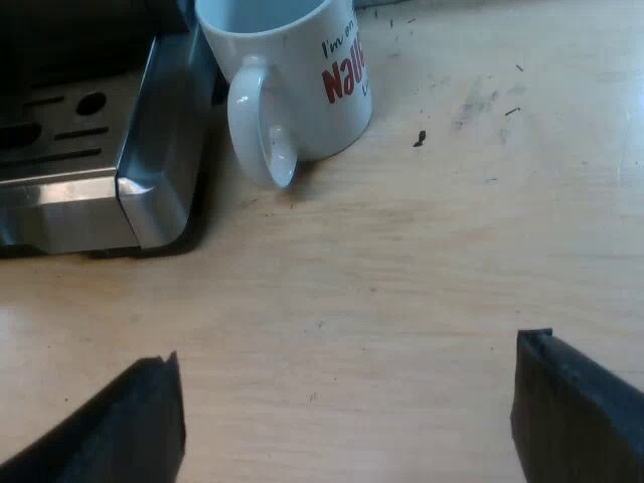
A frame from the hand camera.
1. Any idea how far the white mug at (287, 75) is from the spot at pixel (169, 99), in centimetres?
Looks like 7.8 cm.
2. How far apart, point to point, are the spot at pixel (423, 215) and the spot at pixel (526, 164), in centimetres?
Best guess: 6.4 cm.
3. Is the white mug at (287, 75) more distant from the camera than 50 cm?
No
